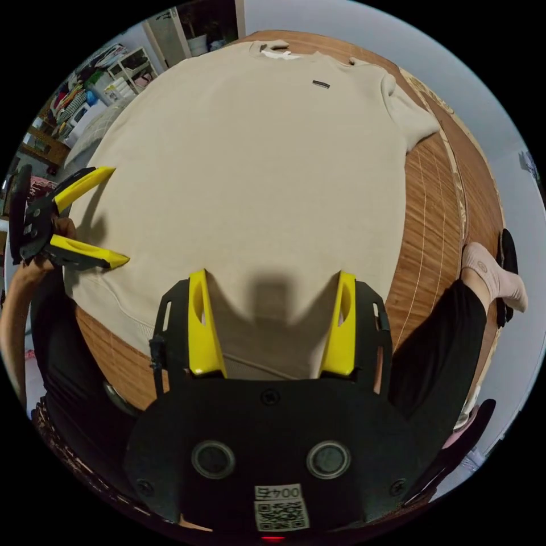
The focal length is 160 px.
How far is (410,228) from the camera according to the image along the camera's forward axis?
193mm
